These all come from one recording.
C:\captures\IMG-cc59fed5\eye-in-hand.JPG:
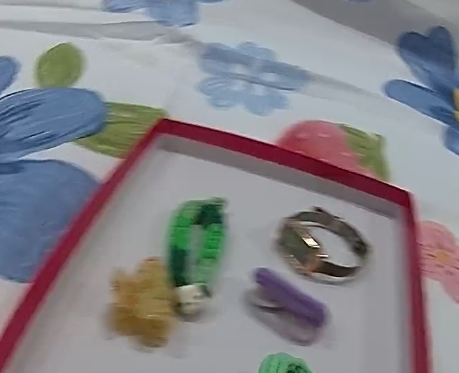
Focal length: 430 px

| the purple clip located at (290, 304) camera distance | 8.8 inches |
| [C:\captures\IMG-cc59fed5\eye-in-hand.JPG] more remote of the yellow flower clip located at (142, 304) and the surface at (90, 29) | The surface at (90, 29) |
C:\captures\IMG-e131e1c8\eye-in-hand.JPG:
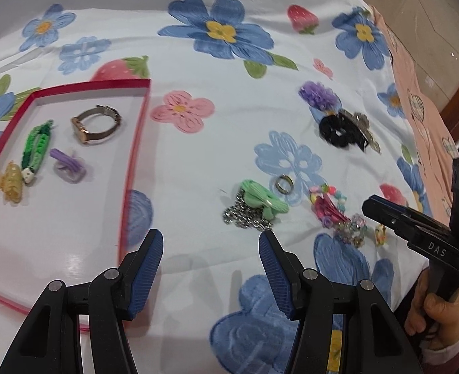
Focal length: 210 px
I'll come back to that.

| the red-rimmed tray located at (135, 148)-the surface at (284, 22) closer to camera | The red-rimmed tray located at (135, 148) |
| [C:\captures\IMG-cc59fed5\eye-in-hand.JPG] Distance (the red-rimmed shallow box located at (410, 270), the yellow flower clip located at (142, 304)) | 7.0 inches |
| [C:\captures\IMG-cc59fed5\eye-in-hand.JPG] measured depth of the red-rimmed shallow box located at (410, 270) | 10.4 inches |
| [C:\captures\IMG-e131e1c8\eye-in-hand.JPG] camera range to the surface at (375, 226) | 9.1 inches |
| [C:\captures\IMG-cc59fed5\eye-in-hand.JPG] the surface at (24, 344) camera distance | 7.2 inches |
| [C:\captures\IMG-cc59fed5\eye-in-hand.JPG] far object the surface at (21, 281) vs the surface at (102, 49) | The surface at (102, 49) |
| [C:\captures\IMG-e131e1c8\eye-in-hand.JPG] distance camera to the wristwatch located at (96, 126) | 8.1 inches |
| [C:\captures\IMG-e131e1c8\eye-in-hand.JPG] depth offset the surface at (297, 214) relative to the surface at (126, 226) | 2.4 inches |
